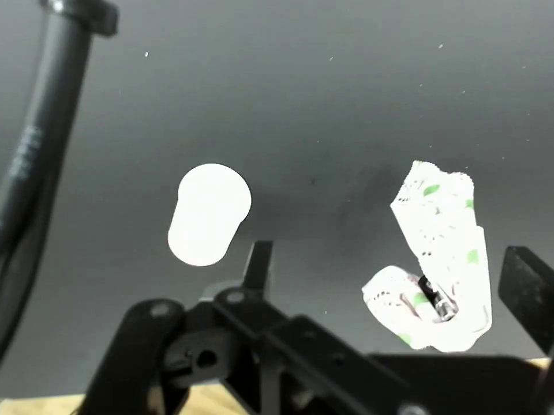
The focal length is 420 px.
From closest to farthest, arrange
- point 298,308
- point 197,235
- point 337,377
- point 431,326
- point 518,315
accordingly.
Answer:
point 337,377
point 518,315
point 431,326
point 197,235
point 298,308

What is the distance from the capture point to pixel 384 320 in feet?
1.200

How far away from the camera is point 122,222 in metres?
0.563

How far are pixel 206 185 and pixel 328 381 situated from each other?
0.462 metres

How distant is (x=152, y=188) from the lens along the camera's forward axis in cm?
54.1

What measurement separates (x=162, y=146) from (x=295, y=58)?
0.187 metres

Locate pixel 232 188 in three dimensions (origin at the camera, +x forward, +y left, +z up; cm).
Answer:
(53.1, 5.5, 2.3)

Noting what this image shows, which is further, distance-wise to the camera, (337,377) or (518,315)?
(518,315)

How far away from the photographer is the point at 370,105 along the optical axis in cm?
48.7

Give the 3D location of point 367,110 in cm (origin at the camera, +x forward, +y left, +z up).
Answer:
(48.9, -10.6, 11.3)

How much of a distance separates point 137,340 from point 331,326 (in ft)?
1.861

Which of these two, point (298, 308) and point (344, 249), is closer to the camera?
point (344, 249)

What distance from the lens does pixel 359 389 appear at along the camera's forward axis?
73mm

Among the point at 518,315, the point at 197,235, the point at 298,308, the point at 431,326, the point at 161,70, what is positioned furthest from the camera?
the point at 298,308

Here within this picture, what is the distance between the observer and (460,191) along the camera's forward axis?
1.184 feet

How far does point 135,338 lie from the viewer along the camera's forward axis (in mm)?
99

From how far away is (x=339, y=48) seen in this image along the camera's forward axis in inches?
18.17

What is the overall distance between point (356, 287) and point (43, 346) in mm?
475

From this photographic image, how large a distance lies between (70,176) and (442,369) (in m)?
0.537

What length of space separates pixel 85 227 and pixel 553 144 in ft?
1.975

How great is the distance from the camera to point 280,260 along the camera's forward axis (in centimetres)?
58.3

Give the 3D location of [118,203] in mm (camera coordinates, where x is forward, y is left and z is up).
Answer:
(552, 198, 5)

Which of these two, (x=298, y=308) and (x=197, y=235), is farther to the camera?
(x=298, y=308)
